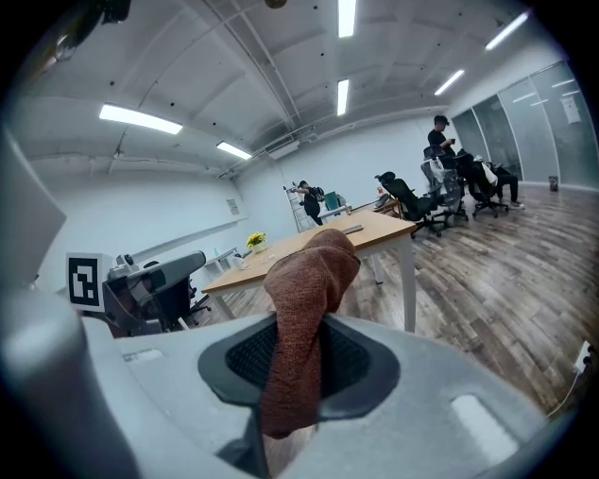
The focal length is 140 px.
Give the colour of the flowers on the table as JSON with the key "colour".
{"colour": "yellow"}
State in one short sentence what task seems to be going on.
A gripper seems to be holding or moving a piece of brown fabric.
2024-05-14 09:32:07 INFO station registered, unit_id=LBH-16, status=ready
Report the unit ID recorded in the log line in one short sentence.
The unit ID is LBH-16.
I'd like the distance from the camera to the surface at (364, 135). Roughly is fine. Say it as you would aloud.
Three hundred seventy centimetres
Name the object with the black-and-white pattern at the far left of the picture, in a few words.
A square fiducial marker
